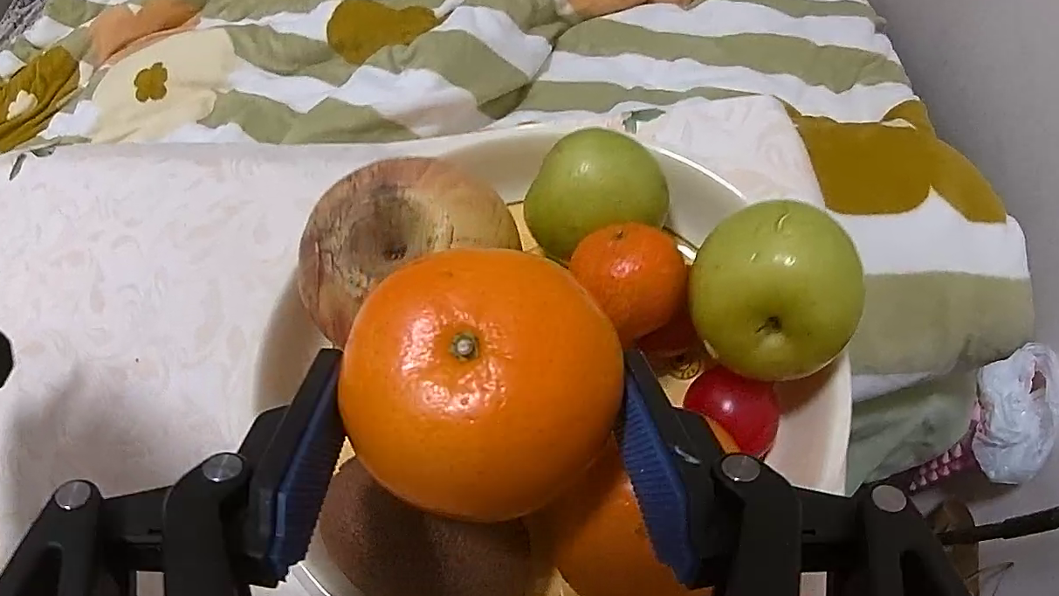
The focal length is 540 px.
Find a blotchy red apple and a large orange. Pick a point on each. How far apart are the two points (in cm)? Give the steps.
Blotchy red apple: at (395, 211), depth ≈ 15.8 cm
Large orange: at (483, 365), depth ≈ 8.9 cm
Difference across the image ≈ 3.8 cm
Depth difference = 15.8 - 8.9 = 6.9 cm
Straight-line distance = sqrt(difference across the image^2 + depth difference^2) = sqrt(3.8^2 + 6.9^2) = 7.9 cm
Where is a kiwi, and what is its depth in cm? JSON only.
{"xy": [439, 575], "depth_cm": 11.5}
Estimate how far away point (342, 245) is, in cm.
15.7
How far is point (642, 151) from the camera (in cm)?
17.8
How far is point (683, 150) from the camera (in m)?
0.246
